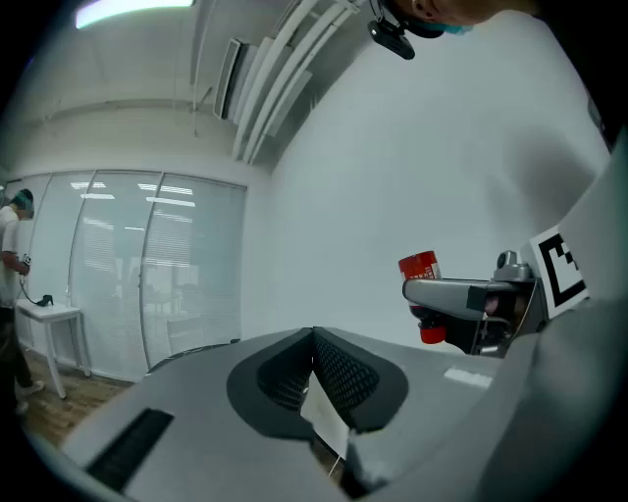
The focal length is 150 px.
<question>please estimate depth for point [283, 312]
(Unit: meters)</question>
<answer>The depth is 1.125 m.</answer>
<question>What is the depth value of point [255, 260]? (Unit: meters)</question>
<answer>About 1.696 m.</answer>
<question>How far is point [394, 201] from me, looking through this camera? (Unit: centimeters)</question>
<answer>Maybe 47.6 cm.</answer>
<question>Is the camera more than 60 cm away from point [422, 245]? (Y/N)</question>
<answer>N</answer>
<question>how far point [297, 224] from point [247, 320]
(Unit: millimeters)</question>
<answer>Roughly 1251 mm in a straight line.</answer>
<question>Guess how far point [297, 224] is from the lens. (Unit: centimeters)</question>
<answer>107.1 cm, roughly.</answer>
